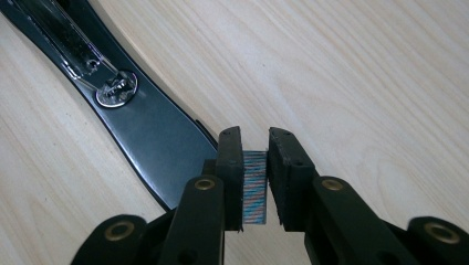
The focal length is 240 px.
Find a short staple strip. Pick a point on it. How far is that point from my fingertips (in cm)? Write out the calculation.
Where the fingertips would meet: pixel (253, 146), depth ~ 11.2 cm
Short staple strip: pixel (254, 182), depth ~ 9.9 cm
Forward = object depth - fingertip depth = 9.9 - 11.2 = -1.3 cm
Right of the fingertips ~ 0.0 cm
Down from the fingertips ~ 1.4 cm
Straight-line distance = sqrt(forward**2 + right**2 + down**2) = sqrt((-1.3)**2 + 0.0**2 + 1.4**2) = 1.9 cm
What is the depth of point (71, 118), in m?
0.163
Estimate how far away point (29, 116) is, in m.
0.163
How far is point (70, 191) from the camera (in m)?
0.156
